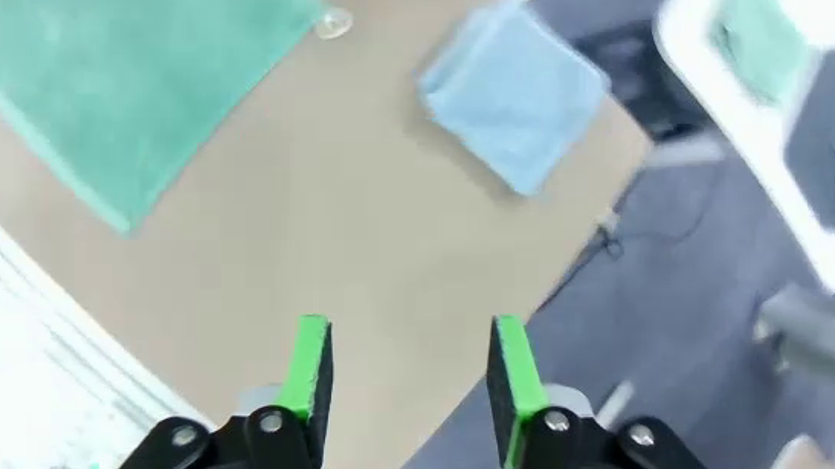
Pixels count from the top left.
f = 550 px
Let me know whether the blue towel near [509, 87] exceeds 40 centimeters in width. no
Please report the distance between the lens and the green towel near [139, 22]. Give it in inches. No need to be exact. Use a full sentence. The range from the camera to the green towel near [139, 22] is 21 inches.
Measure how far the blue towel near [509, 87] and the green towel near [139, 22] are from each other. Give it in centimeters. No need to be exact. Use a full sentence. The direct distance between the blue towel near [509, 87] and the green towel near [139, 22] works out to 41 centimeters.
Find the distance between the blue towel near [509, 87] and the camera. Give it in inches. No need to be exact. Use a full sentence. Measured from the camera, the blue towel near [509, 87] is 24 inches away.
